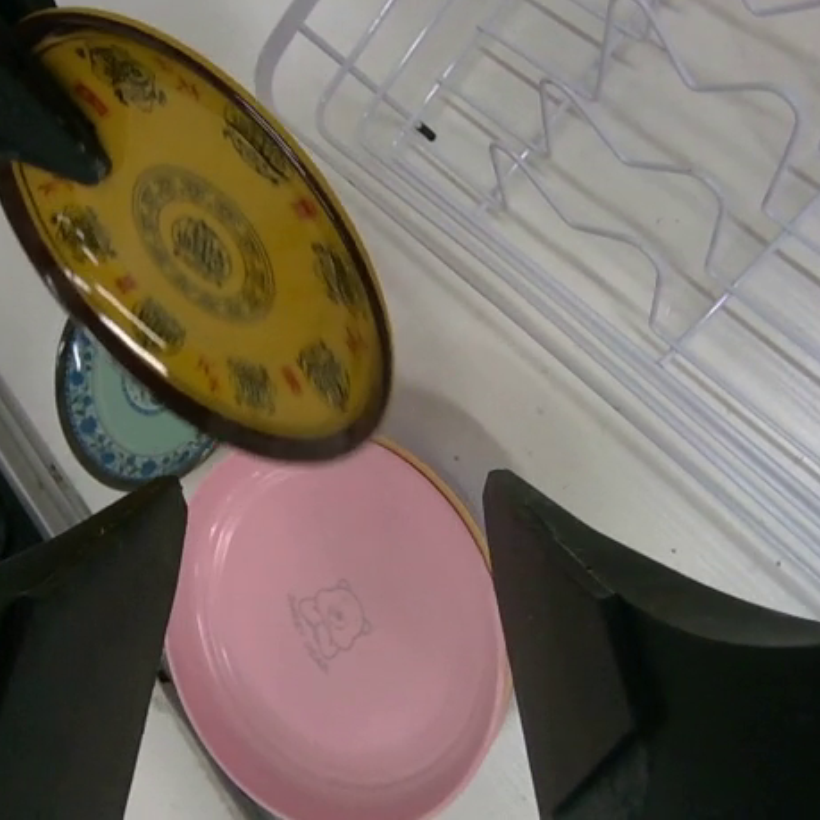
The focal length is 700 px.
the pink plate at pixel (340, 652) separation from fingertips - 24.2 centimetres
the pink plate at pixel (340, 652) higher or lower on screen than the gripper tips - Lower
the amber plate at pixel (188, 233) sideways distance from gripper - Left: 4.5 centimetres
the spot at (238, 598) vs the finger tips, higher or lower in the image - Lower
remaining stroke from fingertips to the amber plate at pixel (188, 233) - 8.9 centimetres
